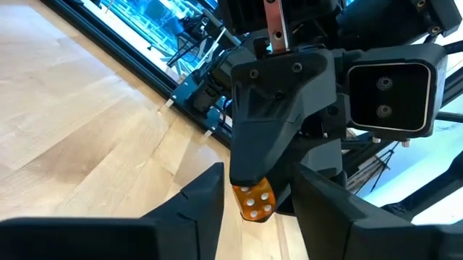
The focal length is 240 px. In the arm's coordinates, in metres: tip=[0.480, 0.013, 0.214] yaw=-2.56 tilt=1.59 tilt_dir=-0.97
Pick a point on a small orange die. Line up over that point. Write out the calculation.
Small orange die: pixel (253, 201)
Going straight down, the gripper lands at: (255, 173)
Offset right in the image: about 0.004 m
Offset up in the image: about -0.010 m
Image right, in the arm's axes = (cos(yaw), sin(yaw)) = (cos(-2.56), sin(-2.56)) = (-0.836, -0.549)
Image up, in the arm's axes = (-sin(yaw), cos(yaw)) = (0.549, -0.836)
Move = offset right * image right + offset up * image up = 0.004 * (-0.836, -0.549) + (-0.010) * (0.549, -0.836) = (-0.009, 0.006) m
New position = tip + move = (0.480, 0.013) + (-0.009, 0.006) = (0.471, 0.019) m
Length of the move = sqrt((-0.009)^2 + 0.006^2) = 0.011 m
Lined up before the move (within 0.02 m)? 0.011 < 0.02, so yes
